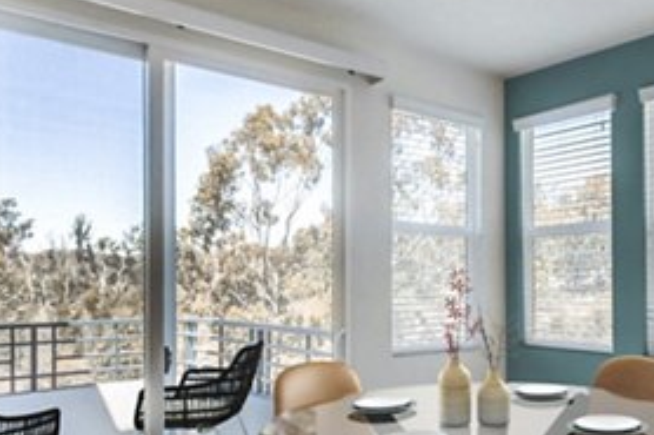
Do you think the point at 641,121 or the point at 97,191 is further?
the point at 641,121

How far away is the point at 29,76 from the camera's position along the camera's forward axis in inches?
115

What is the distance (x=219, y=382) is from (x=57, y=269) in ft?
2.74

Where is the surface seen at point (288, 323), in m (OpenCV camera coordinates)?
(-0.18, 0.55, 3.45)

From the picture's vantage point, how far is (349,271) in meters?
3.62

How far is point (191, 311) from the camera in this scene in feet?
10.2

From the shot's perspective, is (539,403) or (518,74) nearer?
(539,403)

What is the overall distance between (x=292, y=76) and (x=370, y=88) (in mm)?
493

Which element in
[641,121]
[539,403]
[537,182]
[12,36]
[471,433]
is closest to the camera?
[471,433]

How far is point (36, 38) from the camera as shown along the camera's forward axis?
2935 millimetres

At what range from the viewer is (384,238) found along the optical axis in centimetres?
380

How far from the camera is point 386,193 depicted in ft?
12.6

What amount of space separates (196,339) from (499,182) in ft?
7.53

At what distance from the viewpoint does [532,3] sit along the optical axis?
3243 mm

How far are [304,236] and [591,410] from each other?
1.77m

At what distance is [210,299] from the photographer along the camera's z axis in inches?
125

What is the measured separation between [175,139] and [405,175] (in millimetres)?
1379

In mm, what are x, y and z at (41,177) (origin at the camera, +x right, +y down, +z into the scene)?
(-1071, -136, 2889)

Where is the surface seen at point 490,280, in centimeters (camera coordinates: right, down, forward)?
(110, 42, 428)

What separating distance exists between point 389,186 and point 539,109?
3.90ft

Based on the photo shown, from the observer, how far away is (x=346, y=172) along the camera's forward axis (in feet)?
12.1

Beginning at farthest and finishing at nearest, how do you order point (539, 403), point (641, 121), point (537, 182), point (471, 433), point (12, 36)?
point (537, 182)
point (641, 121)
point (12, 36)
point (539, 403)
point (471, 433)

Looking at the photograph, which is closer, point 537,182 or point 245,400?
point 245,400
